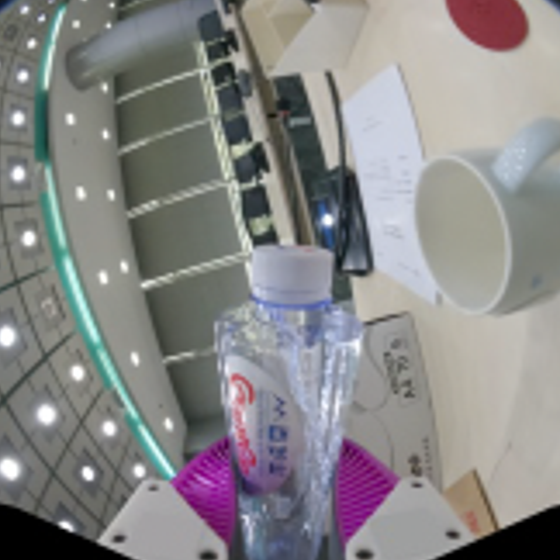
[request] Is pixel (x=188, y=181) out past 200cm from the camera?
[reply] Yes
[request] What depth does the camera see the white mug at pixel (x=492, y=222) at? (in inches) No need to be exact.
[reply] About 6in
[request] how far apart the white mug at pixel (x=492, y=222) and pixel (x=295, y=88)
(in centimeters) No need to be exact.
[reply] About 198cm
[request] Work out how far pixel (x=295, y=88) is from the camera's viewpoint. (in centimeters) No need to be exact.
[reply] About 169cm
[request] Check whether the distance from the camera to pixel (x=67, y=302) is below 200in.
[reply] Yes
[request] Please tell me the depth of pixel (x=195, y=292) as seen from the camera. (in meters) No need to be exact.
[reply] About 5.13m
